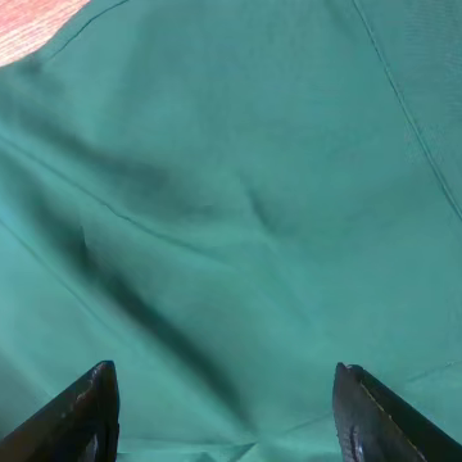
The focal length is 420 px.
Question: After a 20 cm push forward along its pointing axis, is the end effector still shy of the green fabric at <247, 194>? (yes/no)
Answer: no

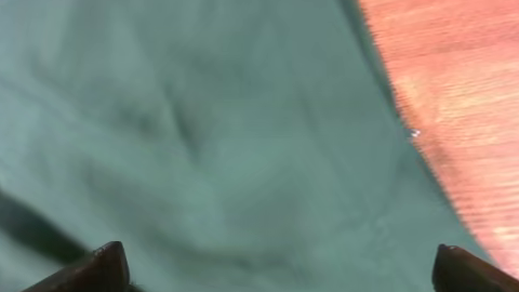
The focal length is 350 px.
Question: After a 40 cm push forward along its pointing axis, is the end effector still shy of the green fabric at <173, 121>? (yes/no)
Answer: no

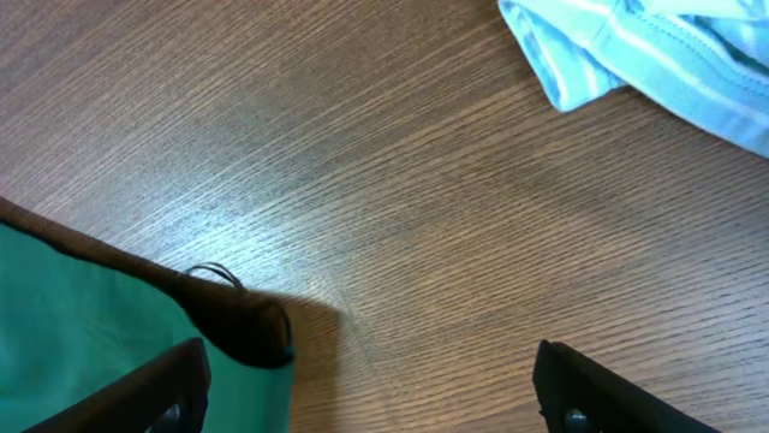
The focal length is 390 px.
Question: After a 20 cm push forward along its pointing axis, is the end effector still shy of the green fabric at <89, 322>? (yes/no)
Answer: no

